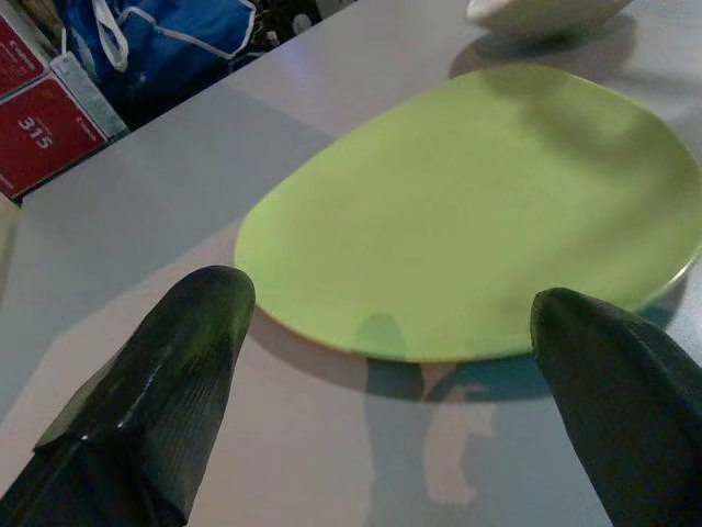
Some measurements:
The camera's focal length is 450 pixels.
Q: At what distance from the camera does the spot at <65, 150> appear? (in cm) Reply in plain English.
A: Approximately 62 cm.
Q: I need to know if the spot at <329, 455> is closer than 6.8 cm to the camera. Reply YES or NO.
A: NO
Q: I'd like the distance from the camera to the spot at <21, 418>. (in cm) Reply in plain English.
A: I'd say 24 cm.
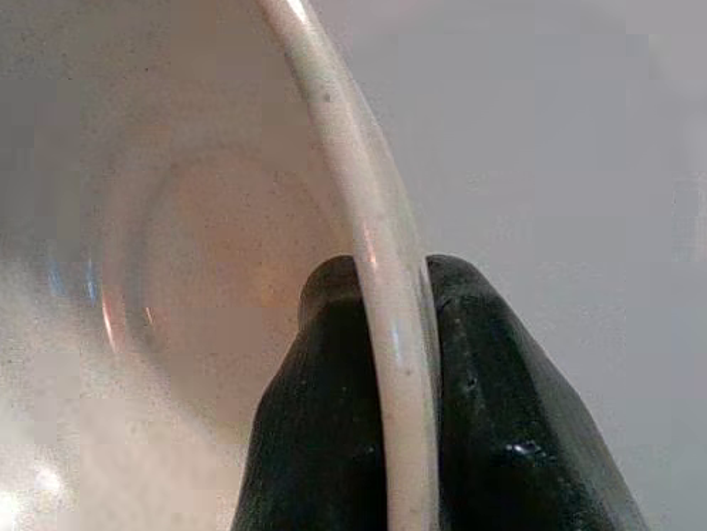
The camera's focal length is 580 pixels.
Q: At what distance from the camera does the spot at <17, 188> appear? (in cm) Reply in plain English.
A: Approximately 13 cm.
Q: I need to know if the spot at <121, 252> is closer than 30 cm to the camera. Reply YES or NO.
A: YES
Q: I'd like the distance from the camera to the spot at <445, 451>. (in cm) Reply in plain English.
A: I'd say 6 cm.
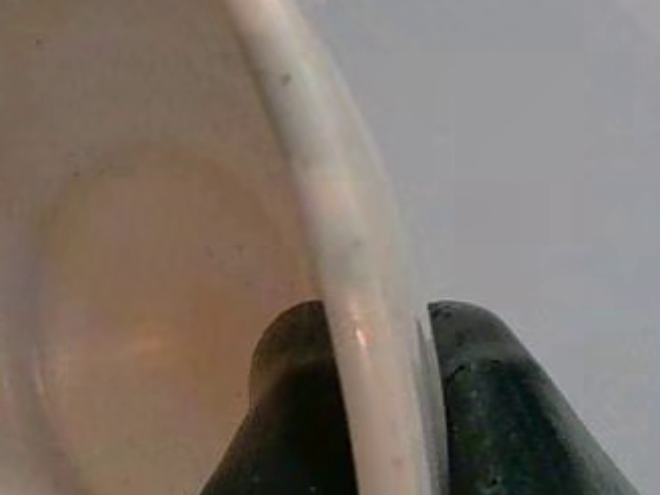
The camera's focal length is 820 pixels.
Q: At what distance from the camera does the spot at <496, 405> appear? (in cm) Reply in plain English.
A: Approximately 7 cm.
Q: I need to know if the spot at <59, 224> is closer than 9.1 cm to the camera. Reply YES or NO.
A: NO
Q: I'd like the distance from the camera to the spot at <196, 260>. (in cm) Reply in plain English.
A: I'd say 12 cm.
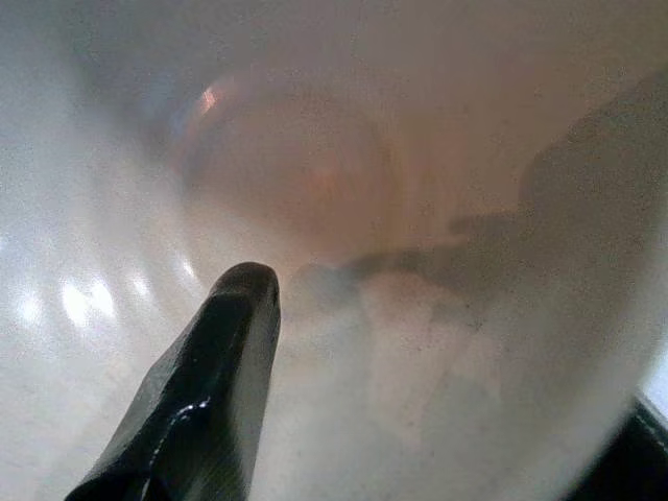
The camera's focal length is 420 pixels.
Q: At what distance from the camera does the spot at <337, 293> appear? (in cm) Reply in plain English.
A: Approximately 12 cm.
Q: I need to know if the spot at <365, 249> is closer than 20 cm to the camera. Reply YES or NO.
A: YES
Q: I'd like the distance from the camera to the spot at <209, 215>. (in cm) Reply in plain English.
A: I'd say 13 cm.
